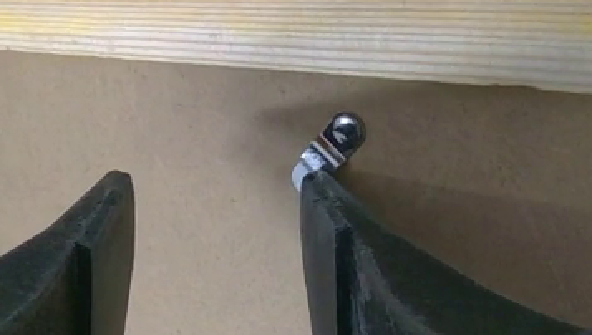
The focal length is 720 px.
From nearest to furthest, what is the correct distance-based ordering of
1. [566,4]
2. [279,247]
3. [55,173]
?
[566,4]
[279,247]
[55,173]

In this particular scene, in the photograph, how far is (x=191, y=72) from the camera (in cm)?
16.6

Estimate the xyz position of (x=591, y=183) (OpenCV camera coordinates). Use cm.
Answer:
(4.9, 0.2, 12.7)

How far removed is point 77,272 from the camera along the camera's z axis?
0.093m

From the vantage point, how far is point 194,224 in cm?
18.3

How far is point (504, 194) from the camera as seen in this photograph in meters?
0.136

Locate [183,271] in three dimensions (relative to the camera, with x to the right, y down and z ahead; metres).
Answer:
(-0.030, 0.027, 0.192)

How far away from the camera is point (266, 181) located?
0.167 meters

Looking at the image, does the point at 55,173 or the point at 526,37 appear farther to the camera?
the point at 55,173

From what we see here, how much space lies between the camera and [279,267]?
0.569ft

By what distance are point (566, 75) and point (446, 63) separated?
1.9 centimetres

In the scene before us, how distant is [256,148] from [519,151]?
59mm

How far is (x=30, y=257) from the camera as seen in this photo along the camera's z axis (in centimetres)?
9.5

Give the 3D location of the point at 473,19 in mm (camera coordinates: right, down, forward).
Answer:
(28, -24, 118)

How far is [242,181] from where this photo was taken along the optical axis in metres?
0.170

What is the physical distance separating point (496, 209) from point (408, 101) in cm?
2.6

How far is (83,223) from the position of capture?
10.9 centimetres

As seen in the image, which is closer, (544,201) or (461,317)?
(461,317)

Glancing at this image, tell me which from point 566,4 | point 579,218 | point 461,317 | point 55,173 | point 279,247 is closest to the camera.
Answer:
point 461,317

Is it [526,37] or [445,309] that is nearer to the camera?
[445,309]

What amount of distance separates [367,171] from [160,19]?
55mm

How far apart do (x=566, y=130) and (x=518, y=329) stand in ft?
0.195

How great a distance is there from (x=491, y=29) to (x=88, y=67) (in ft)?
0.360
